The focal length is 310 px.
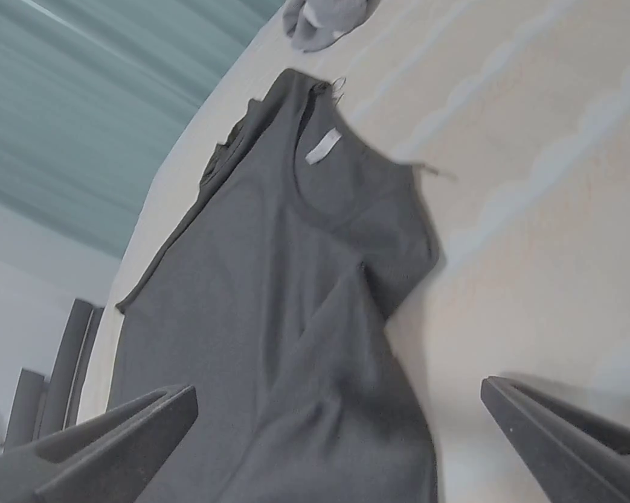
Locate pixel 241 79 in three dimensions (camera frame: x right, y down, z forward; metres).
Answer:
(-0.202, -0.458, 0.756)

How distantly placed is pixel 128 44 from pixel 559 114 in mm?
1845

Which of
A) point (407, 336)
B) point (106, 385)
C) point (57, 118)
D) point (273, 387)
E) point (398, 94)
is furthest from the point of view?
point (57, 118)

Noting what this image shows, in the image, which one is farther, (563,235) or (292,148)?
(292,148)

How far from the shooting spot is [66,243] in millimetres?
2070

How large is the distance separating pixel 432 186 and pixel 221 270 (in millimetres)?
219

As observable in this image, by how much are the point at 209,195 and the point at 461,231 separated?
0.38 metres

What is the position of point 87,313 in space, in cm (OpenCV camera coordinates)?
(-167.8, 47.8, 200.9)

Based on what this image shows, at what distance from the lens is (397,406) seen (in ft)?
0.37

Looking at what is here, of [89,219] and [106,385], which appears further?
[89,219]

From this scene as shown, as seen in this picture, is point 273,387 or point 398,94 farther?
point 398,94

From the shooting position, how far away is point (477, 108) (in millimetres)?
143

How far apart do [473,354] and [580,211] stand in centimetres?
6.5

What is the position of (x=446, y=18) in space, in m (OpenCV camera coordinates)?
(0.100, -0.179, 0.192)

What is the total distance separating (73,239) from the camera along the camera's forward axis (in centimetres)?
214.6

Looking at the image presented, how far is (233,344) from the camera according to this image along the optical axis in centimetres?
22.8

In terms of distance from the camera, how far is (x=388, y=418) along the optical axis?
0.372ft

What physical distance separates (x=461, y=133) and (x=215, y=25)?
160.5cm

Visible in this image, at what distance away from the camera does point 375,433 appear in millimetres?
114

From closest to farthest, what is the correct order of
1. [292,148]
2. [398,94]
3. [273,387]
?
1. [273,387]
2. [398,94]
3. [292,148]

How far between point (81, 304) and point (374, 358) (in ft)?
8.55

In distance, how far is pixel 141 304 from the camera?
525 mm

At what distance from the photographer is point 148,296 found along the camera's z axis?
0.51 metres
